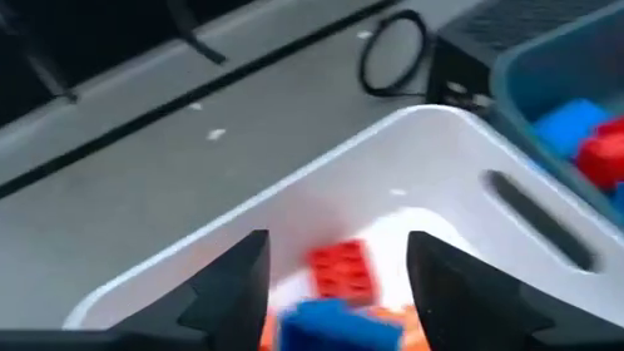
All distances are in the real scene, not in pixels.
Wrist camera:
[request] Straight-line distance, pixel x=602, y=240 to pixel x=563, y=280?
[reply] The vector from pixel x=602, y=240 to pixel x=563, y=280 has a length of 4 centimetres.
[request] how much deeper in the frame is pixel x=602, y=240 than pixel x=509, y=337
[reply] Depth-wise, pixel x=602, y=240 exceeds pixel x=509, y=337 by 9 centimetres.
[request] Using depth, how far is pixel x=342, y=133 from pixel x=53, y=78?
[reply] From pixel x=342, y=133 to pixel x=53, y=78 it is 113 centimetres.
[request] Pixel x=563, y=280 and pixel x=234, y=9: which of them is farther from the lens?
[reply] Of pixel x=563, y=280 and pixel x=234, y=9, the one farther from the camera is pixel x=234, y=9.
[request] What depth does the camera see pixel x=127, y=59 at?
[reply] The range from the camera to pixel x=127, y=59 is 165 centimetres.
